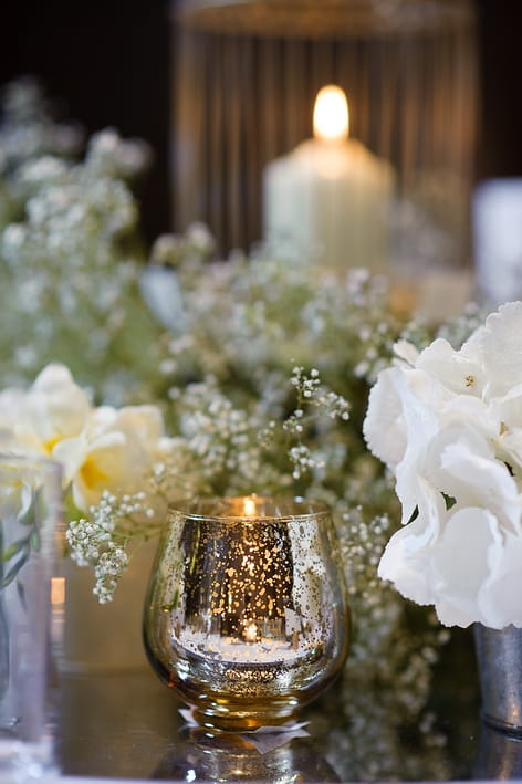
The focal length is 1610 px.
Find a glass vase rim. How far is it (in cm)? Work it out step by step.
Location: (261, 516)
Endpoints: (169, 509), (330, 509)
Apparent size = 330 − 169 = 161 px
Actual size ≈ 5.9 cm
Depth = focal length × actual size ÷ apparent size = 1610 × 5.9 ÷ 161 = 59.0 cm
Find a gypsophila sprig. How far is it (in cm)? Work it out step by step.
Location: (111, 537)
Endpoints: (93, 592), (137, 492)
Apparent size = √((137 − 93)² + (592 − 492)²) = 109 px
Actual size ≈ 3.8 cm
Depth = focal length × actual size ÷ apparent size = 1610 × 3.8 ÷ 109 = 56.1 cm
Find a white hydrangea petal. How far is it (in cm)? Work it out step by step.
Location: (462, 565)
Endpoints: (450, 625), (474, 508)
Apparent size = √((474 − 450)² + (625 − 508)²) = 119 px
Actual size ≈ 3.7 cm
Depth = focal length × actual size ÷ apparent size = 1610 × 3.7 ÷ 119 = 50.1 cm
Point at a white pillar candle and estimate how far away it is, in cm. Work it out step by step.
Location: (330, 194)
Endpoints: (321, 90), (341, 267)
Apparent size = √((341 − 321)² + (267 − 90)²) = 178 px
Actual size ≈ 10.7 cm
Depth = focal length × actual size ÷ apparent size = 1610 × 10.7 ÷ 178 = 96.8 cm
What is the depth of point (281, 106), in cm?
117.6
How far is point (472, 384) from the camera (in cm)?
52.9
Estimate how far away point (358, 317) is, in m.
0.725
